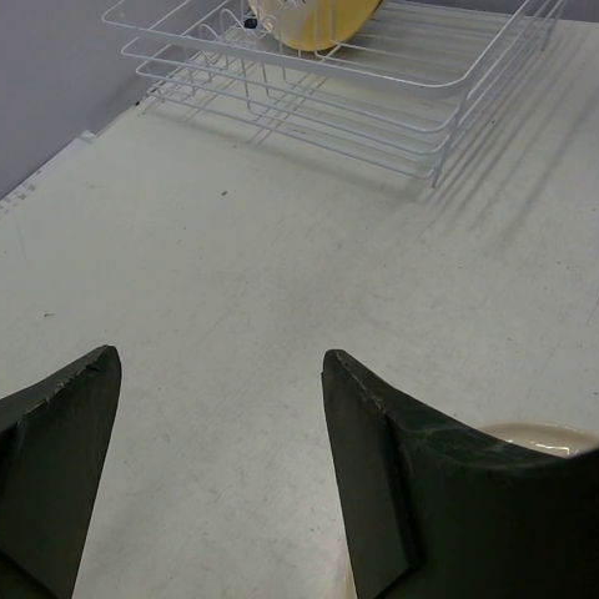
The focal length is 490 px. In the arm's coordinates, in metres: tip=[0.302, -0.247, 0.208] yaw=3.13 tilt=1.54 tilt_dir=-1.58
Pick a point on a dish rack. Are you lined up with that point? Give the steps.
Dish rack: at (391, 81)
Spot straight below the gripper: (297, 522)
Gap right in the image: about 0.102 m
Gap up in the image: about 0.267 m
Image right, in the arm's axes = (cos(yaw), sin(yaw)) = (cos(3.13), sin(3.13)) = (-1.000, 0.012)
Image up, in the arm's axes = (-sin(yaw), cos(yaw)) = (-0.012, -1.000)
Move = gap right * image right + gap up * image up = 0.102 * (-1.000, 0.012) + 0.267 * (-0.012, -1.000) = (-0.105, -0.266) m
Goal = tip + move = (0.302, -0.247) + (-0.105, -0.266) = (0.197, -0.513) m
Distance to move = sqrt((-0.105)^2 + (-0.266)^2) = 0.286 m
Lined up (within 0.02 m)? 0.286 >= 0.02, so no
